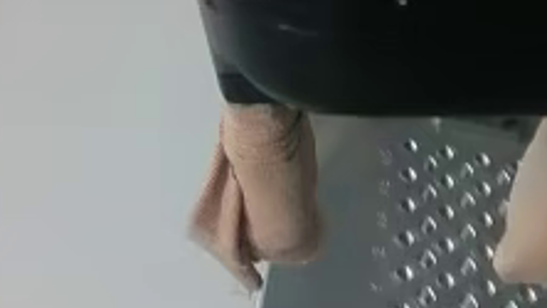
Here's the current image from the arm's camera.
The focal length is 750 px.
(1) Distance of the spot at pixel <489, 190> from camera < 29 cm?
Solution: No.
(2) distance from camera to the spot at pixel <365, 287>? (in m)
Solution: Around 0.332 m.
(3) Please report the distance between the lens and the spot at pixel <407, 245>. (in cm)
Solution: Around 35.0 cm.
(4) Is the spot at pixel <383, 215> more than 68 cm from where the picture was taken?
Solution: No.
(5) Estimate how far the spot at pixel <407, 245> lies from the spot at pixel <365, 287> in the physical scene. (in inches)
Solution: Around 1.3 in.
